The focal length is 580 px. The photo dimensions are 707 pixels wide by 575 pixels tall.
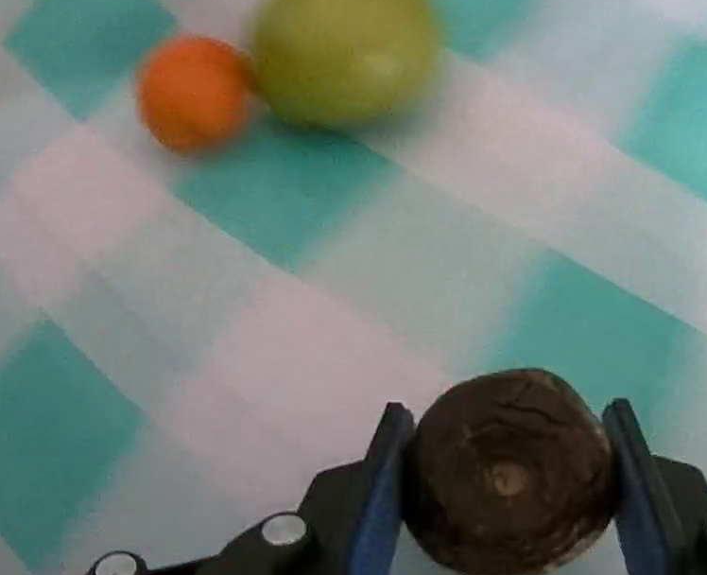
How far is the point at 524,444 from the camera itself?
9.7cm

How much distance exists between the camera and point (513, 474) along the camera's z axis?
0.096 meters

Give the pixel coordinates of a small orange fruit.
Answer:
[195, 106]

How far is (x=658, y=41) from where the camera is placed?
173mm

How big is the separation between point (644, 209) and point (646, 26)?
7.0 centimetres

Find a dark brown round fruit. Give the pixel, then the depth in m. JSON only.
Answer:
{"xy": [511, 475], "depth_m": 0.096}

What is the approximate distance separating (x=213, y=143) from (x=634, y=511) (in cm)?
15.7

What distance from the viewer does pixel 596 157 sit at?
0.179 metres

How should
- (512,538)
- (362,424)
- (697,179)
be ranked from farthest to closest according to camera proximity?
(697,179), (362,424), (512,538)

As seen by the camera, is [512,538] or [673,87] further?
[673,87]

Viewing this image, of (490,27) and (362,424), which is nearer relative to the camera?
(362,424)

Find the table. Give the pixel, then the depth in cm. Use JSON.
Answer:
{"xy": [609, 52], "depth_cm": 18.1}

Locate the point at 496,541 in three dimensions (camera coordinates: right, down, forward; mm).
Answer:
(23, 44, 92)

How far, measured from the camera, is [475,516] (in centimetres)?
9.4

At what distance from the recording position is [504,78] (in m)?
0.196

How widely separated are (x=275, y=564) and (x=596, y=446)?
0.197ft

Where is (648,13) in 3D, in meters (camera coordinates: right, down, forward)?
(0.099, -0.099, 0.170)

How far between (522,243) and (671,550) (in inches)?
4.36

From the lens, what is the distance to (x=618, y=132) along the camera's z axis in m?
0.183

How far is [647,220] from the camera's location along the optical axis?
6.50 inches
